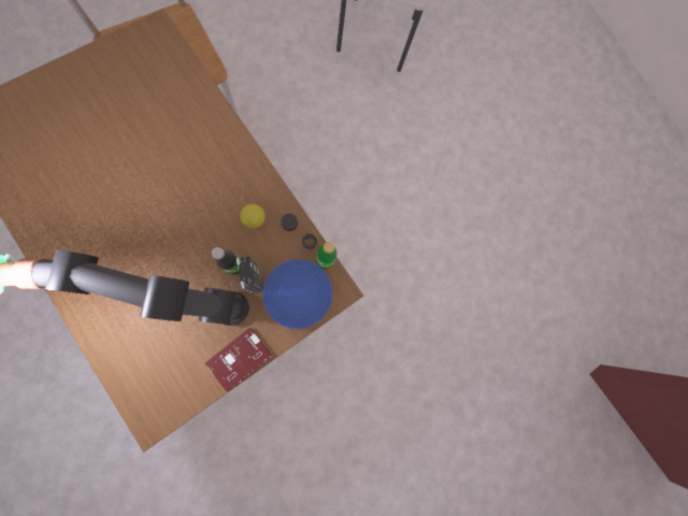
The depth of the plate located at (297, 294) is 1.19 m.
Of pixel (592, 251) and the box located at (248, 274), the lower depth value goes to the box located at (248, 274).
The vector from the bottle located at (226, 260) to the book located at (238, 359) has a length of 0.33 m.
Between pixel (277, 320) and pixel (252, 99), the one lying at greater depth is pixel (252, 99).
